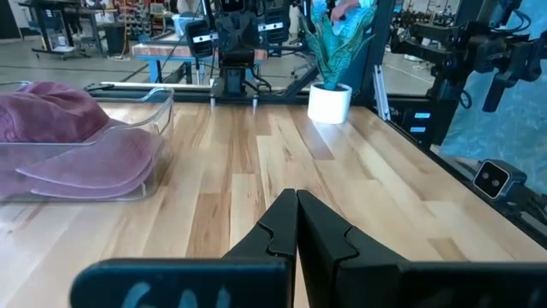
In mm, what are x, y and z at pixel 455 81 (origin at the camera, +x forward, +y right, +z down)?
(867, 567, -237)

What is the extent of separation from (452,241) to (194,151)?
417mm

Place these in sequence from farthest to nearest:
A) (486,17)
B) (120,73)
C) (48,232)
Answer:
(120,73), (486,17), (48,232)

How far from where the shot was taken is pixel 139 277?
3.4 centimetres

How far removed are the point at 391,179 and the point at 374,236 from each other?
0.521 feet

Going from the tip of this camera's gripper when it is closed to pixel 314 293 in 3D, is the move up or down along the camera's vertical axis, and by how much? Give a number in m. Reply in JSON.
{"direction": "down", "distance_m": 0.021}

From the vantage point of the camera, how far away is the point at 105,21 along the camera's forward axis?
3.888 metres

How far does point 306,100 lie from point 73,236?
63.5cm

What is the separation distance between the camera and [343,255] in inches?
2.38

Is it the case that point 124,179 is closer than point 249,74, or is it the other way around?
point 124,179

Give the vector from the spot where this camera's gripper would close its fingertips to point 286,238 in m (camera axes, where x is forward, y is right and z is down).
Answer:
(-0.042, -0.007, 0.001)

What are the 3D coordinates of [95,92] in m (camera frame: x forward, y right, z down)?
(0.737, -0.484, -0.172)

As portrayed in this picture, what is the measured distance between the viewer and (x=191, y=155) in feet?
1.609

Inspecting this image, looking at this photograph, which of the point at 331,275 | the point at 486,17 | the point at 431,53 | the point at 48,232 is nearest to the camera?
the point at 331,275

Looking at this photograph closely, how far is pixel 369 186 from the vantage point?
0.434 m

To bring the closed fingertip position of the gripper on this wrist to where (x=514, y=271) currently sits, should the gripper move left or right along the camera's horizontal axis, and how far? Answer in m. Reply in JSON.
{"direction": "right", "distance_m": 0.021}

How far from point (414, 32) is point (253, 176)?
2.721 feet

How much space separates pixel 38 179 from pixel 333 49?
577 mm

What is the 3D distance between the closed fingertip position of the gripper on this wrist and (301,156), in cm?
40.2

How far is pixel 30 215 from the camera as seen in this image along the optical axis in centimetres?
33.0

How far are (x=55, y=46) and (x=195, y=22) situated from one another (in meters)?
4.862

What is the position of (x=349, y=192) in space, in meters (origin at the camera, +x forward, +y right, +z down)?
(0.415, 0.110, 0.054)

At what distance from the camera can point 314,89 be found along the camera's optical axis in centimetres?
66.7

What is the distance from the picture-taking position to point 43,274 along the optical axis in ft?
0.850

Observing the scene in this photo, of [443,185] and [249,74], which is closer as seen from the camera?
[443,185]

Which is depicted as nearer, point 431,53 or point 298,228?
point 298,228

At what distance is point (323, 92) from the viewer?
0.651 metres
